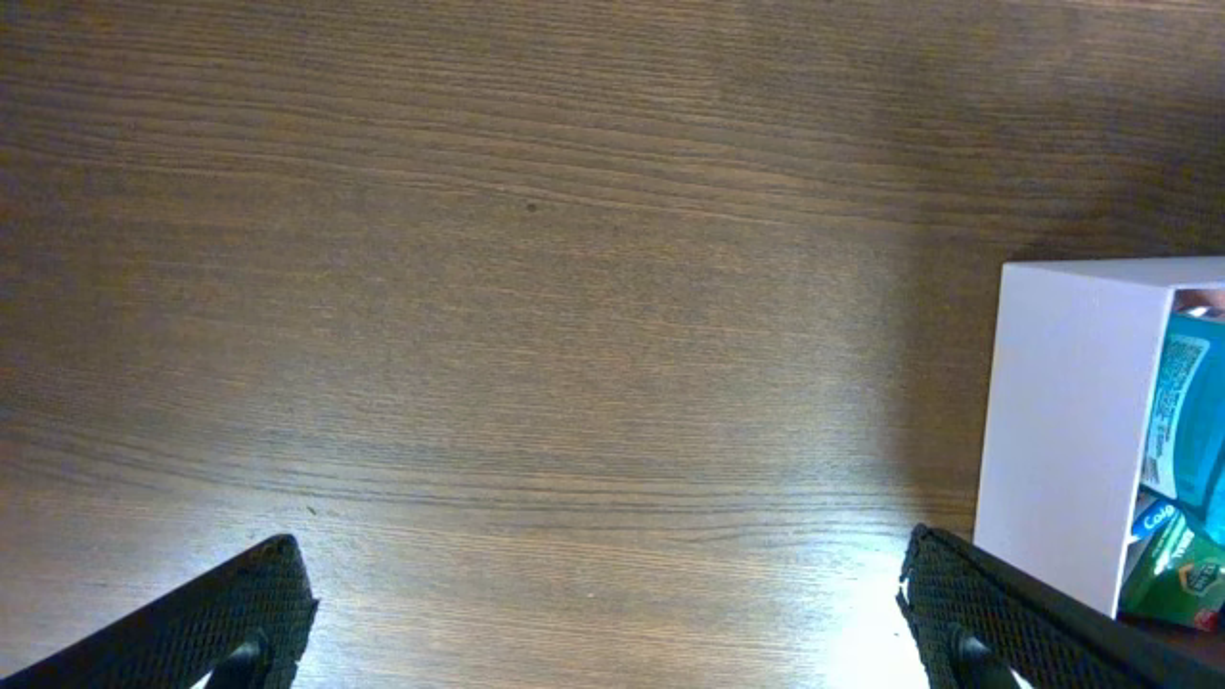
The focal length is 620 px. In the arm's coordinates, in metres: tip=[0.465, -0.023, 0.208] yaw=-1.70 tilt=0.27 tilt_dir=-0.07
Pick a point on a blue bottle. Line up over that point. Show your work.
Blue bottle: at (1183, 443)
Going straight down, the gripper lands at: (621, 332)
Offset right in the image ≈ 0.195 m
Offset up in the image ≈ -0.019 m
Image right, in the arm's axes = (cos(yaw), sin(yaw)) = (cos(-1.70), sin(-1.70)) = (-0.129, -0.992)
Image up, in the arm's axes = (-sin(yaw), cos(yaw)) = (0.992, -0.129)
Move = offset right * image right + offset up * image up = 0.195 * (-0.129, -0.992) + (-0.019) * (0.992, -0.129) = (-0.044, -0.191) m
Goal = tip + move = (0.465, -0.023) + (-0.044, -0.191) = (0.421, -0.214) m
Length of the move = sqrt((-0.044)^2 + (-0.191)^2) = 0.196 m
Lined up to begin with (within 0.02 m)? 0.196 >= 0.02, so no
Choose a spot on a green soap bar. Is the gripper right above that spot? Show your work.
Green soap bar: at (1176, 582)
Going straight down, the gripper lands at: (621, 332)
Offset right in the image ≈ 0.272 m
Offset up in the image ≈ -0.115 m
Image right, in the arm's axes = (cos(yaw), sin(yaw)) = (cos(-1.70), sin(-1.70)) = (-0.129, -0.992)
Image up, in the arm's axes = (-sin(yaw), cos(yaw)) = (0.992, -0.129)
Move = offset right * image right + offset up * image up = 0.272 * (-0.129, -0.992) + (-0.115) * (0.992, -0.129) = (-0.149, -0.255) m
Goal = tip + move = (0.465, -0.023) + (-0.149, -0.255) = (0.316, -0.278) m
Length of the move = sqrt((-0.149)^2 + (-0.255)^2) = 0.295 m
Lined up (within 0.02 m)? 0.295 >= 0.02, so no
